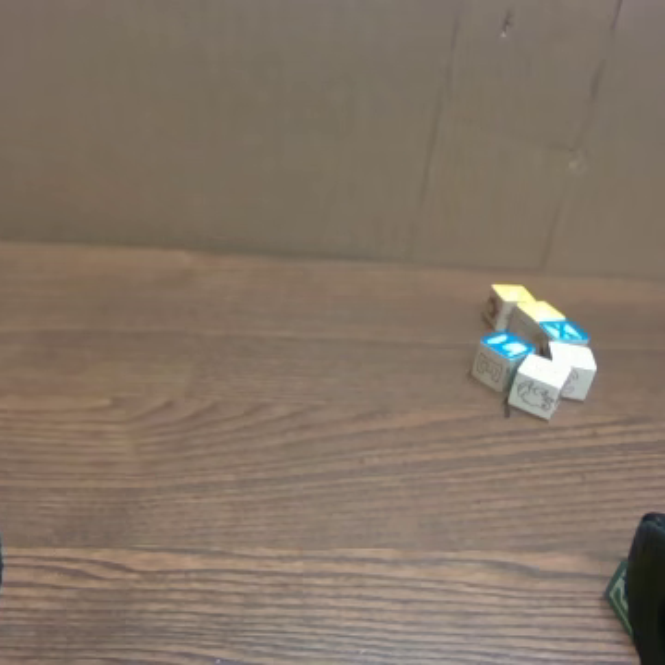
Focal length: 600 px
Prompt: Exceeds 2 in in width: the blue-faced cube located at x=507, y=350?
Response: no

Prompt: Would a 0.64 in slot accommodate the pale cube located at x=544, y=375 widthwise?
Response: no

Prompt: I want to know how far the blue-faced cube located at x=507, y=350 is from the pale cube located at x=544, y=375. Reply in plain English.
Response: The blue-faced cube located at x=507, y=350 and the pale cube located at x=544, y=375 are 1.4 in apart.

